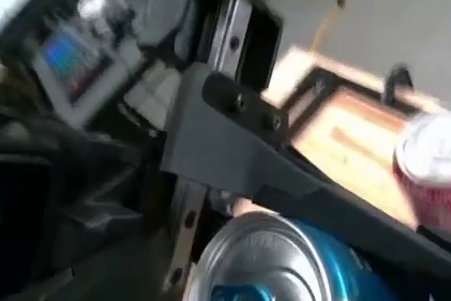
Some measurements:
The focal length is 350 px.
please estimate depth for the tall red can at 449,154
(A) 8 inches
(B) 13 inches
(A) 8 inches
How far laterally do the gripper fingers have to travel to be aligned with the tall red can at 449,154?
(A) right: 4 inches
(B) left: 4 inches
(A) right: 4 inches
